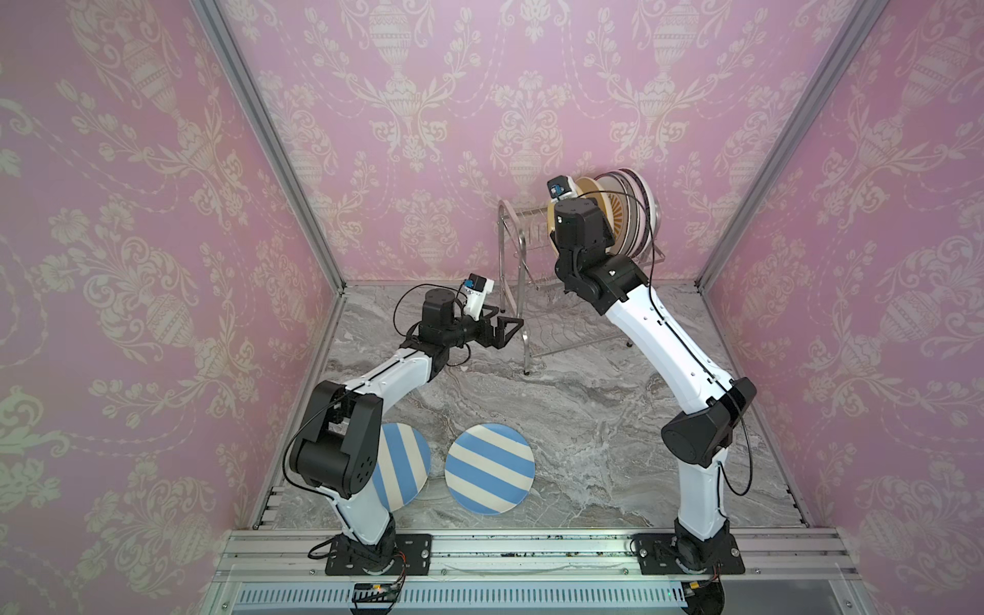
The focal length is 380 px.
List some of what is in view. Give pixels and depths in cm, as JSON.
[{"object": "aluminium base rail frame", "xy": [509, 571], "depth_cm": 74.3}]
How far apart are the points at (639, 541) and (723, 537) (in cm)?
16.6
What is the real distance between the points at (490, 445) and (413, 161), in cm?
72.2
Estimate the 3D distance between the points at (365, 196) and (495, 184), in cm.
35.4
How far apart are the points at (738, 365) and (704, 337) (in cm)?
12.4
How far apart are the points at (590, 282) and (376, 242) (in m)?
0.81
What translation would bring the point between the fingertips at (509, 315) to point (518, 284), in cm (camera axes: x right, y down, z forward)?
1.9, -7.2, -1.9
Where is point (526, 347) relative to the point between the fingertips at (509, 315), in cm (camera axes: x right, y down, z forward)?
4.2, 7.8, 6.5
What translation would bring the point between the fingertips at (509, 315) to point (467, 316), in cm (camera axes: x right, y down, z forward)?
-9.1, 0.3, -7.3
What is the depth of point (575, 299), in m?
1.20
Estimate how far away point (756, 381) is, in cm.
104.4
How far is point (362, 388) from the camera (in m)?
0.52
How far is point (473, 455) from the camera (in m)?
0.88
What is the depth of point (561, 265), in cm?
60.1
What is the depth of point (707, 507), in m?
0.60
